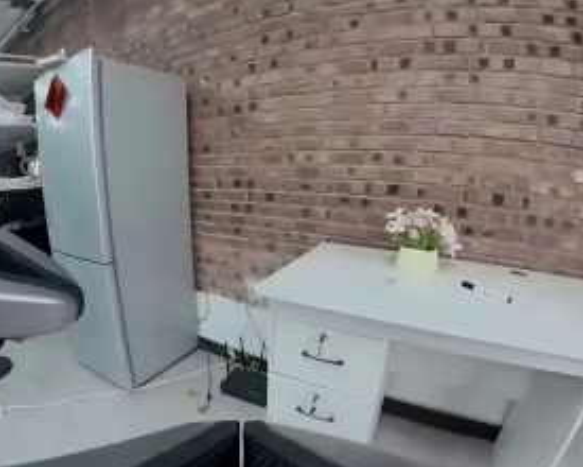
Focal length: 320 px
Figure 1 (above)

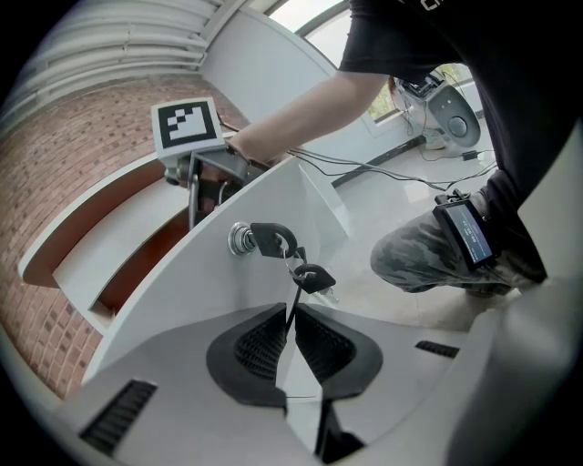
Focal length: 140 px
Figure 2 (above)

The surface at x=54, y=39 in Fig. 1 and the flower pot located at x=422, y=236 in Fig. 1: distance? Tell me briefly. 3.22 meters
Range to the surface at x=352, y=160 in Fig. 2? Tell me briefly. Approximately 1.50 meters.
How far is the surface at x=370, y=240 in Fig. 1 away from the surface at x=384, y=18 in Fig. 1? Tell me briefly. Close to 0.91 meters.
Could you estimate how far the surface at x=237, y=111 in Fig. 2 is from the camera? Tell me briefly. The surface at x=237, y=111 in Fig. 2 sits about 1.38 meters away.
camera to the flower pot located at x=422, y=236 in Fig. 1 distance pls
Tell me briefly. 0.98 meters, roughly.
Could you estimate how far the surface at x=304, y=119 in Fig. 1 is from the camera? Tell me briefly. Depth: 1.39 meters.
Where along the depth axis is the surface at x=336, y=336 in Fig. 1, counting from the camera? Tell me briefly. The camera is 0.83 meters from the surface at x=336, y=336 in Fig. 1.
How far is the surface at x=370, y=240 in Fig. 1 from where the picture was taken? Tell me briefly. 1.36 meters, roughly.
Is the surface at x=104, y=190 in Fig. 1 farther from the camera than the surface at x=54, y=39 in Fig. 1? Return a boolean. false
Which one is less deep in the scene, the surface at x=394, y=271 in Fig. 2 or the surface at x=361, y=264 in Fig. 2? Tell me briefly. The surface at x=394, y=271 in Fig. 2 sits closer.
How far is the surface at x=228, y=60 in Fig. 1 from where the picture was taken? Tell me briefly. Looks like 1.50 meters.
